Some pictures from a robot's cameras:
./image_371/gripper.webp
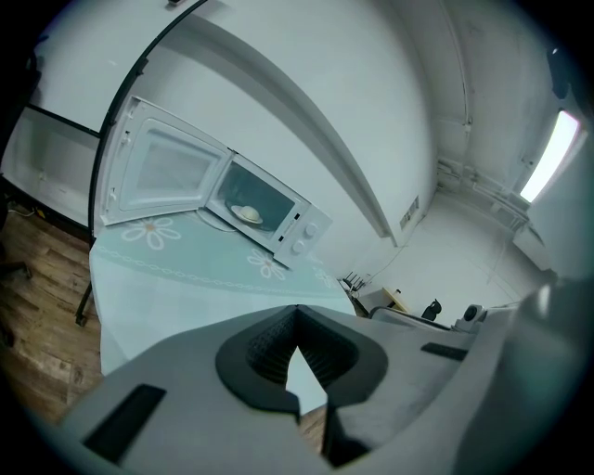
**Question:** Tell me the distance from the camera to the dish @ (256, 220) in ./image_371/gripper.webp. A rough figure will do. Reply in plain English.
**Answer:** About 549 millimetres.

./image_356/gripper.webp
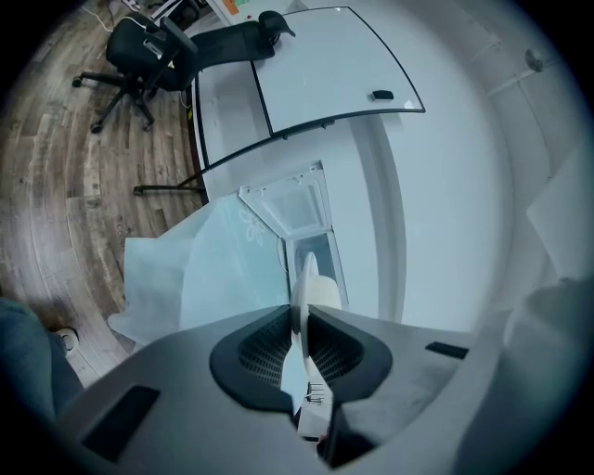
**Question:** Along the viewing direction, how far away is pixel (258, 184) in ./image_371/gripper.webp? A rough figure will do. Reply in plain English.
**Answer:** Depth: 481 millimetres.

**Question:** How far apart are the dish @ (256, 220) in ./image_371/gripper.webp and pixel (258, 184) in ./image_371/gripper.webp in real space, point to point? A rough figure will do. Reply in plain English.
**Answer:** approx 144 millimetres

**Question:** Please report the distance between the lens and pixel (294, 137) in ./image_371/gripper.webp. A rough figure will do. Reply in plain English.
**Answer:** 780 millimetres or so.

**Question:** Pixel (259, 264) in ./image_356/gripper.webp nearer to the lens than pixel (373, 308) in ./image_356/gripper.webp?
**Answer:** Yep

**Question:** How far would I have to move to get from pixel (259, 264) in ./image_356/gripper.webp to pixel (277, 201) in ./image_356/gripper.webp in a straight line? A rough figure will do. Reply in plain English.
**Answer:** About 211 millimetres apart.

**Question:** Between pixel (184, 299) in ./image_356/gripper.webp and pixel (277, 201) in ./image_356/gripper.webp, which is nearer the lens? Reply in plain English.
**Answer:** Pixel (184, 299) in ./image_356/gripper.webp, I think.

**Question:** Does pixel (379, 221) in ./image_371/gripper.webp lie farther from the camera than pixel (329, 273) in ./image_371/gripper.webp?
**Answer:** Yep

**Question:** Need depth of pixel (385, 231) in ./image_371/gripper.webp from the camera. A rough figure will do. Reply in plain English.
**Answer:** Close to 2041 millimetres.

